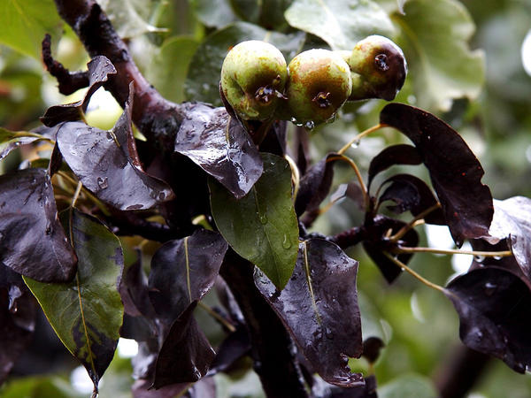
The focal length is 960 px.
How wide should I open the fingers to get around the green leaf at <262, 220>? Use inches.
Approximately 1.2 in.
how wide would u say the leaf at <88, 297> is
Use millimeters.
Approximately 35 mm.
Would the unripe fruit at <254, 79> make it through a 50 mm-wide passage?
Yes.
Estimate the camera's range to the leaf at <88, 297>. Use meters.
Approximately 0.397 m.
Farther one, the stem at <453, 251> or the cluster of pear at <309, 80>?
The stem.
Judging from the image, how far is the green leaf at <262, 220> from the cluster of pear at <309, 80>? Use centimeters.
Approximately 6.1 cm.
